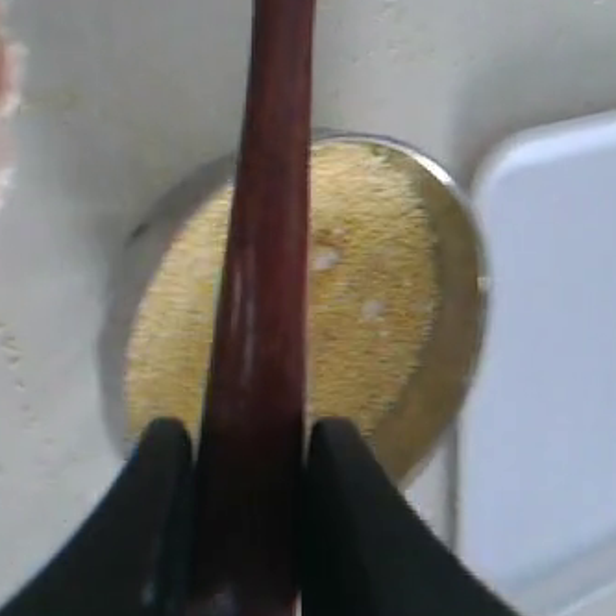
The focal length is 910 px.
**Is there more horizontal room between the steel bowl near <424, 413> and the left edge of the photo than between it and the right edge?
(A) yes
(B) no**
A

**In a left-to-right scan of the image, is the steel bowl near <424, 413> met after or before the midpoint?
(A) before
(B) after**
B

